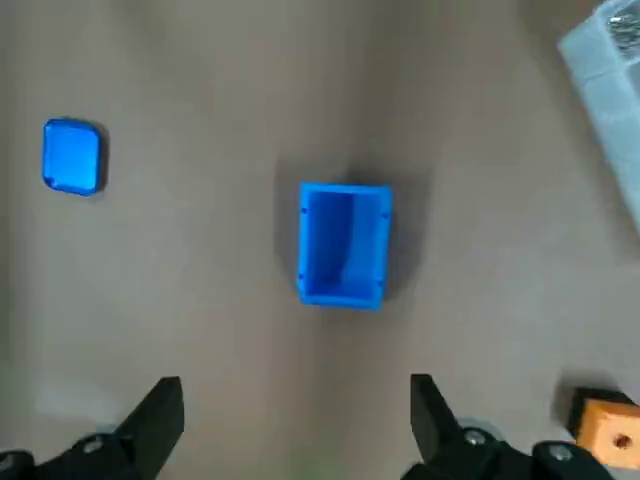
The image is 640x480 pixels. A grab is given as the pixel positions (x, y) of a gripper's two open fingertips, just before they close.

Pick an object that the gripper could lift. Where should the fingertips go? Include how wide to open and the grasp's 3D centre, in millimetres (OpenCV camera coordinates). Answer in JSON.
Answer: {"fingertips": [[368, 250], [392, 252]], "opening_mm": 33, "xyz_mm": [80, 13, 526]}

